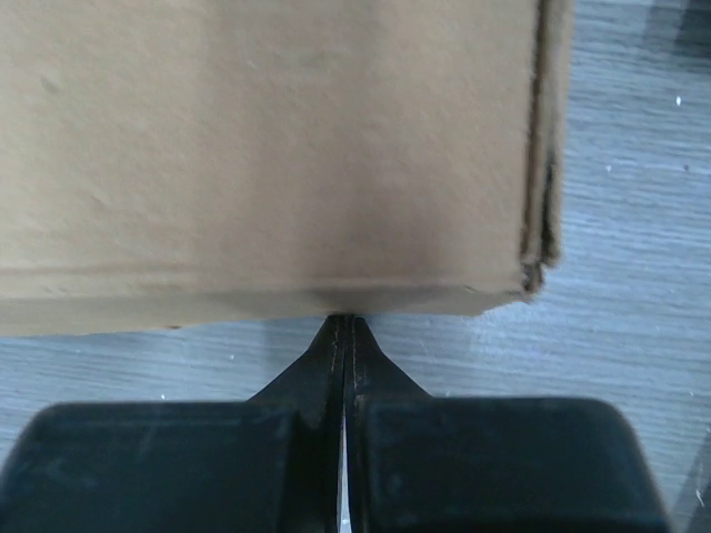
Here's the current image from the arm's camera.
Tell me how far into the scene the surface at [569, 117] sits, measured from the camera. It's about 13.2 centimetres away.
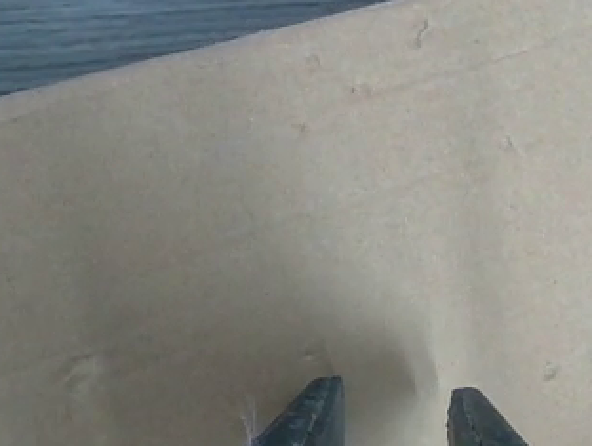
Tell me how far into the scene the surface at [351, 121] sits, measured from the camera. It's about 19.8 centimetres away.
